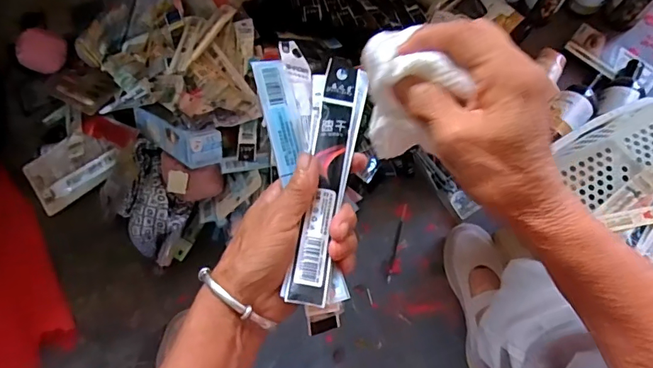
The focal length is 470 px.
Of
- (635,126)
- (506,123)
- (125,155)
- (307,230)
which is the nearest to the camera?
(506,123)

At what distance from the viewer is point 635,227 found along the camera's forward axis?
61.0cm

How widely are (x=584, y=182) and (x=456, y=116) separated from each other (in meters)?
0.496

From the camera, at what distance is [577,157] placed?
2.141ft

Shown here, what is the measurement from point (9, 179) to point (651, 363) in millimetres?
890

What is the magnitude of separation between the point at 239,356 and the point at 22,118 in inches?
30.94

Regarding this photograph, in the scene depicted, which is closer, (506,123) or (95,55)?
(506,123)

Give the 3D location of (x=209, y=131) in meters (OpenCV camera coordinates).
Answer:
(-0.157, -0.071, 0.632)

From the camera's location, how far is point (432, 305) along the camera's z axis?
29.41 inches

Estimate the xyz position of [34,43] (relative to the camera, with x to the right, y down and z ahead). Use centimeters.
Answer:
(-51.6, -24.9, 83.0)

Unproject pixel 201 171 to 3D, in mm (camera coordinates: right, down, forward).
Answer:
(-175, -18, 657)

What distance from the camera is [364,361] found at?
2.375 feet

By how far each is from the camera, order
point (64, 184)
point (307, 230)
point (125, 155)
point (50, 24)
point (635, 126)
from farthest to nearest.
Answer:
point (50, 24) > point (64, 184) > point (125, 155) > point (635, 126) > point (307, 230)

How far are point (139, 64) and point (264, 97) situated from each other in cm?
49.2

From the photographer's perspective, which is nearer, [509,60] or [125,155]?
[509,60]

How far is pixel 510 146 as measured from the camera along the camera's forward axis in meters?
0.237

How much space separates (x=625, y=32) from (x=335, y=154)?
79.6 cm

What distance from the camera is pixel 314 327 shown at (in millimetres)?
321

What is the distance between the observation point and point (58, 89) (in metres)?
0.836

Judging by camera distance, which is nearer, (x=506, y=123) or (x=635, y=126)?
(x=506, y=123)

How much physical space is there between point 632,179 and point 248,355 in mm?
602

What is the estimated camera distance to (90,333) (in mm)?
755

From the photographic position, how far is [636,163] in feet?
2.130
